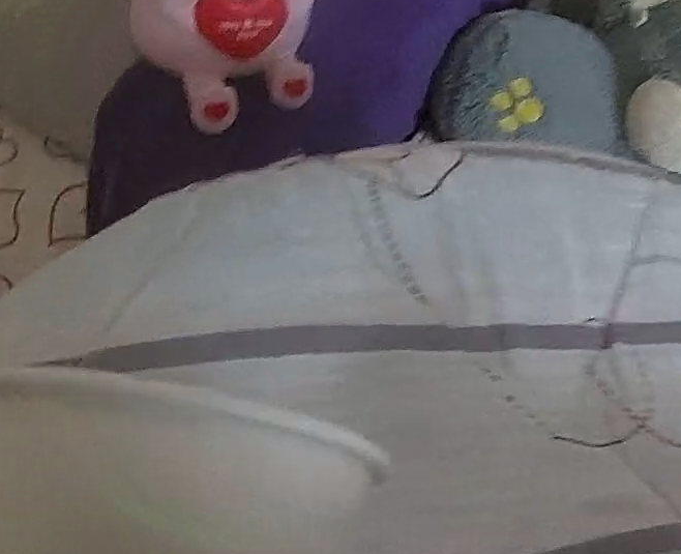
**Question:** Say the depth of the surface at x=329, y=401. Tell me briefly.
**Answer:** Depth: 14.7 cm.

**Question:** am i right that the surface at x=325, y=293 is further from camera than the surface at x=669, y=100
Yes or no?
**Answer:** no

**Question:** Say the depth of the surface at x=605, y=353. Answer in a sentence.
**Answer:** It's roughly 17.2 cm from the lens.

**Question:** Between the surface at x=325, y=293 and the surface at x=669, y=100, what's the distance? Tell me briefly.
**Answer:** Best guess: 56.2 cm.

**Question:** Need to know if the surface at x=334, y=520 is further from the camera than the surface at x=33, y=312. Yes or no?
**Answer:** no

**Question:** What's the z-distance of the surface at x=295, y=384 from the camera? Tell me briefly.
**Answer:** Close to 14.8 cm.

